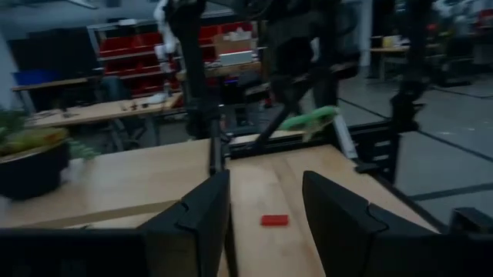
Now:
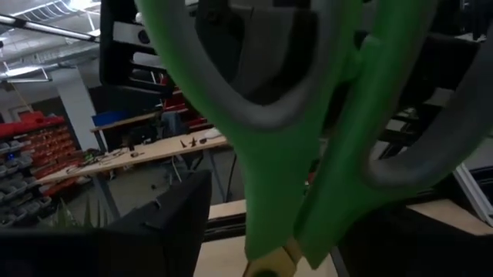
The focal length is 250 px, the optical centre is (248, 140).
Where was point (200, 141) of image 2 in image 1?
[142, 106]
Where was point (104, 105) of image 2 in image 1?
[29, 62]
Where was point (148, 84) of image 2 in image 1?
moved
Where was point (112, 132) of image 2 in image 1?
[39, 94]
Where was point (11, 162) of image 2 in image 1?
out of view
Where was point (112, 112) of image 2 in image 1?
[40, 71]
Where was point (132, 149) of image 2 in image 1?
[64, 111]
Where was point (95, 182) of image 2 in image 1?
hidden
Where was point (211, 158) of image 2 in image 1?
[153, 125]
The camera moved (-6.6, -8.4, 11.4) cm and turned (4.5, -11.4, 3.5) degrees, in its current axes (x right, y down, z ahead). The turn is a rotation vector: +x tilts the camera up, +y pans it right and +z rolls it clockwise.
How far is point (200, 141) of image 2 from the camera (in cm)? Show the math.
Same point in image 1: (142, 106)
Lens distortion: small
Without the rotation = (142, 106) rotated by (-4.5, 11.4, -3.5) degrees = (196, 132)
Disparity in y = 132 − 141 = -9 px, too small to triangulate
Depth by eye ≈ 217.6 cm
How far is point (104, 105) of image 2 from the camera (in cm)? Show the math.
Same point in image 1: (29, 62)
Lens distortion: small
Without the rotation = (29, 62) rotated by (-4.5, 11.4, -3.5) degrees = (105, 102)
Disparity in y = 102 − 105 = -3 px, too small to triangulate
Depth by eye ≈ 441.3 cm
